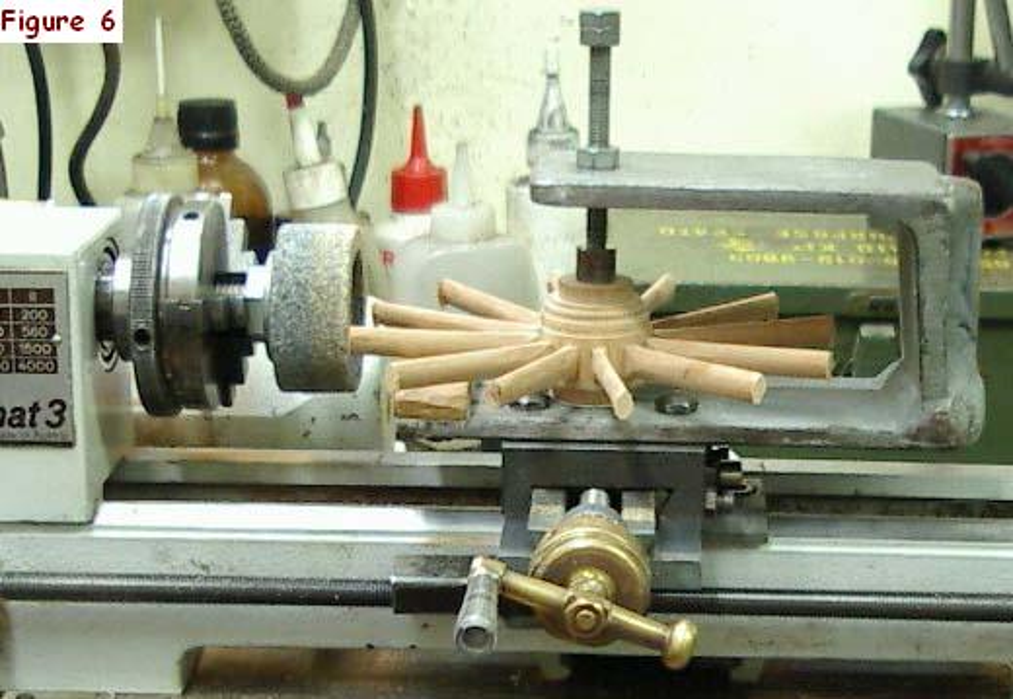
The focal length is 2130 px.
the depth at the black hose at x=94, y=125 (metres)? 0.913
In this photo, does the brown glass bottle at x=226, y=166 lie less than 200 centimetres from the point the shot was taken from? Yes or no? Yes
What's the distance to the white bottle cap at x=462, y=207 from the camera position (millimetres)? 871
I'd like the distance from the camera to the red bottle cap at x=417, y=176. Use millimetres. 892
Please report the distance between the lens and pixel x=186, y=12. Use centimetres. 92.1
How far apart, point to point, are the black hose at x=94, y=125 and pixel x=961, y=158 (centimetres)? 36.3
